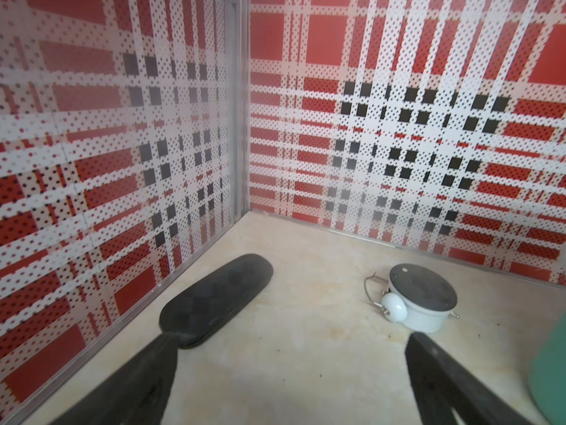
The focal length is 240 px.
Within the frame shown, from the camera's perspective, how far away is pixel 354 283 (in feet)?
1.284

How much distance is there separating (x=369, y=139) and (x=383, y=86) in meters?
0.089

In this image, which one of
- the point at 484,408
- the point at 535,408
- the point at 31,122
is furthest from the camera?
the point at 535,408

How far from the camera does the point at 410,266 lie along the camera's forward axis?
0.365 metres

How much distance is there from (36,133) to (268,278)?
0.963 ft

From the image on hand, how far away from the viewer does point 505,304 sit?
1.241 ft

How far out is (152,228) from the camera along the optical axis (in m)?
0.383

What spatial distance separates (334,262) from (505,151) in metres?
0.356

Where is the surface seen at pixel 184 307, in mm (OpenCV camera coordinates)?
(-116, 105, 287)

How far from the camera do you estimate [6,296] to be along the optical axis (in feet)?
0.762

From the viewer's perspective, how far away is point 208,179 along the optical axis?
494 mm

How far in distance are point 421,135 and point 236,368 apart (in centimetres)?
46.6

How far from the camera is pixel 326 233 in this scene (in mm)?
516

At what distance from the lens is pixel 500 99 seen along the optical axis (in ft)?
1.260

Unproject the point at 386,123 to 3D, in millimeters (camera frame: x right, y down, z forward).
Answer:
(199, -160, 453)

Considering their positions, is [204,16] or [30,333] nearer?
[30,333]

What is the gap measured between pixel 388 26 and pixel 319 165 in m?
0.256

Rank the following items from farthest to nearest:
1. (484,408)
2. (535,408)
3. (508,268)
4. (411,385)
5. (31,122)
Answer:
(508,268)
(535,408)
(31,122)
(411,385)
(484,408)

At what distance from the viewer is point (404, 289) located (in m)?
0.323

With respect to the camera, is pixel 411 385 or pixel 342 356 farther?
pixel 342 356

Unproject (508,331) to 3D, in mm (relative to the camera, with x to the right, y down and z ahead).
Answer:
(322, 159, 332)

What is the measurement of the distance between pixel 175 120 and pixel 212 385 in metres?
0.342

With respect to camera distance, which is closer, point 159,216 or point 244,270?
point 244,270
